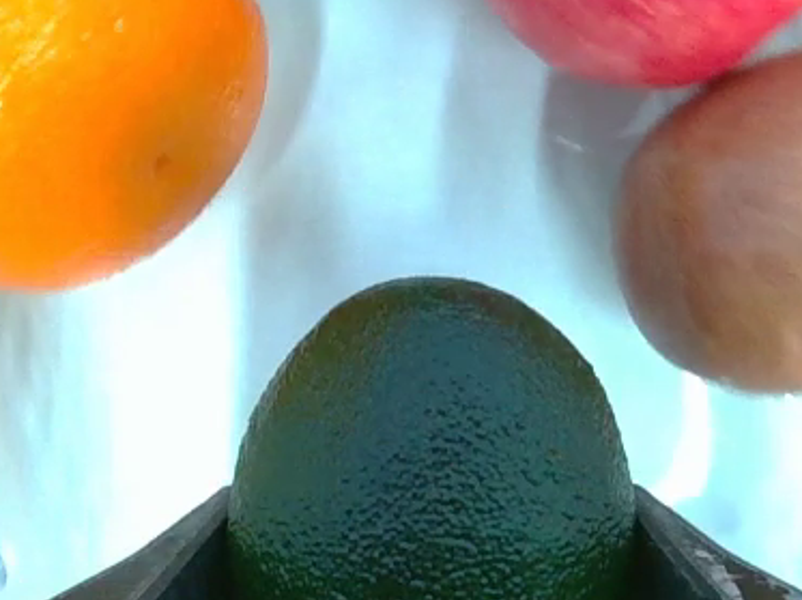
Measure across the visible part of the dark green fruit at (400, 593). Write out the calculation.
True size ≈ 5.5 cm
Endpoints: (235, 593), (628, 593)
Size in the image = 628 − 235 = 393 px
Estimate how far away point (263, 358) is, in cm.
17.9
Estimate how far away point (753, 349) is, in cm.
13.9
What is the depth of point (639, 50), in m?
0.128
